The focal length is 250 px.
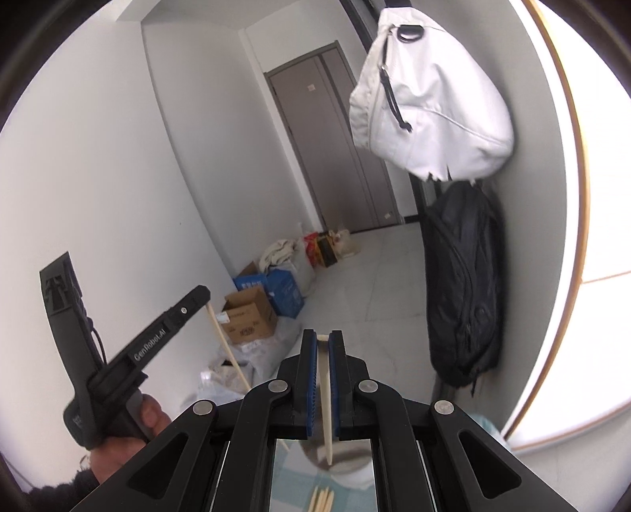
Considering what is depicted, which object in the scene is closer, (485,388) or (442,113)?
(442,113)

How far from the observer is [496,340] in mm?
375

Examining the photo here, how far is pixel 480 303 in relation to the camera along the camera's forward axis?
0.354 m

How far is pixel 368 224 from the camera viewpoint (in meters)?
2.578

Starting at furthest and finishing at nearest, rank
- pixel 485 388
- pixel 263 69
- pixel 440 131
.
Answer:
pixel 263 69 → pixel 485 388 → pixel 440 131

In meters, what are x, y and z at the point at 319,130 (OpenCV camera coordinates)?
(0.029, -1.274, 2.254)

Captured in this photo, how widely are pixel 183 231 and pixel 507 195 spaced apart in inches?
53.11

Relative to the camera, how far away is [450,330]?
1.315 feet

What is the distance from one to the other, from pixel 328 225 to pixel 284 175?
771mm

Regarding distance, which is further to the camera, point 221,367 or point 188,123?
point 188,123

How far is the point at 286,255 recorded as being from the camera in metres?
1.559

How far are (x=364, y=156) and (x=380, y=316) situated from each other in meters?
1.638

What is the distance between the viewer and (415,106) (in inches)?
9.18

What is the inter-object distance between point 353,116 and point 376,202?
2.261 metres

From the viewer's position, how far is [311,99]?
2106 mm

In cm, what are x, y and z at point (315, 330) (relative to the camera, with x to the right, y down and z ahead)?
(0.0, 42.7, 137.0)

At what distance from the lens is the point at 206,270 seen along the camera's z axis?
1287 millimetres
